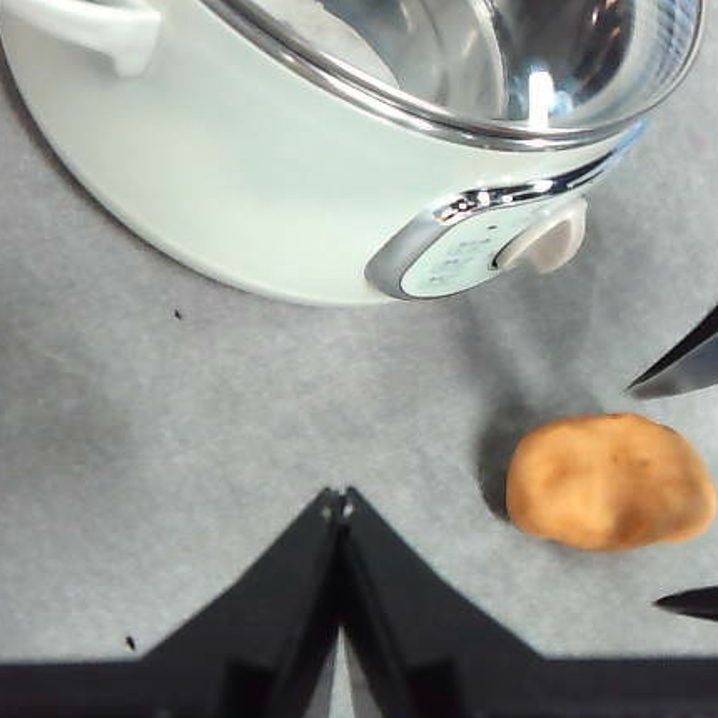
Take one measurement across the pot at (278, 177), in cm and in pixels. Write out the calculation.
True size ≈ 20.8 cm
Edge pixels: (40, 131), (637, 131)
Size in pixels = 637 − 40 = 597 px
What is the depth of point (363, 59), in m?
0.39
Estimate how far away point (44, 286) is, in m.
0.29
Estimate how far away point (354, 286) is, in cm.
28.4
